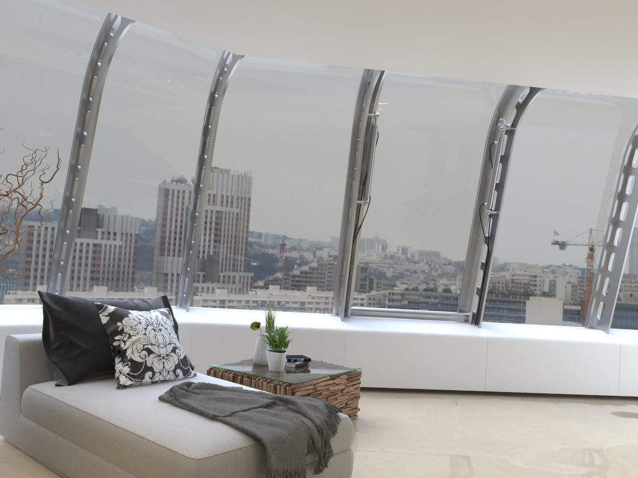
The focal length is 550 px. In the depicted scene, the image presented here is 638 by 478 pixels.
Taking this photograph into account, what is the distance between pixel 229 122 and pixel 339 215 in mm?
1493

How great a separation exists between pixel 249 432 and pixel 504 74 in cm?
342

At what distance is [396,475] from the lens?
11.3ft

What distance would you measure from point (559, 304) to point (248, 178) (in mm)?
3880

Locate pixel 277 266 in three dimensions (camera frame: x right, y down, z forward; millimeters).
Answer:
(-450, 301, 5999)

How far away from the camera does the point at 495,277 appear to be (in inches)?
249

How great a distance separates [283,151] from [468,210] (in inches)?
83.9

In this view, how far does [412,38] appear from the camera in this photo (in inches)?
152

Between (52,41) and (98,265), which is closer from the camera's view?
(52,41)

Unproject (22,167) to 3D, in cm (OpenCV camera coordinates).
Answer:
(-196, -47, 366)

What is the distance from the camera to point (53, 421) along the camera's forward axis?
10.3 feet

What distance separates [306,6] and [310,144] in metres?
2.28

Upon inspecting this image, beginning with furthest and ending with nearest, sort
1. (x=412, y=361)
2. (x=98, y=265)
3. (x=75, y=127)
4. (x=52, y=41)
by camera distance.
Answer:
(x=412, y=361), (x=98, y=265), (x=75, y=127), (x=52, y=41)

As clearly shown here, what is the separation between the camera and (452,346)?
583 centimetres

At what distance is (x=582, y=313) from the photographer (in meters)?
6.55

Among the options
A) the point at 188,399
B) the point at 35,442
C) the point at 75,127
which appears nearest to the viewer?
the point at 188,399

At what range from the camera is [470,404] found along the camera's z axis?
5464 mm

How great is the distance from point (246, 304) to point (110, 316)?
8.47ft

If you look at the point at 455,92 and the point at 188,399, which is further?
the point at 455,92

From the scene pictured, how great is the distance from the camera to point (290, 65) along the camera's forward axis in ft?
17.2

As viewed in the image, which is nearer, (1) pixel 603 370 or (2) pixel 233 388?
(2) pixel 233 388

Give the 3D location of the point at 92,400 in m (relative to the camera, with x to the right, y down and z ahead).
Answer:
(-1.27, 0.91, 3.10)

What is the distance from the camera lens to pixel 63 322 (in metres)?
3.53
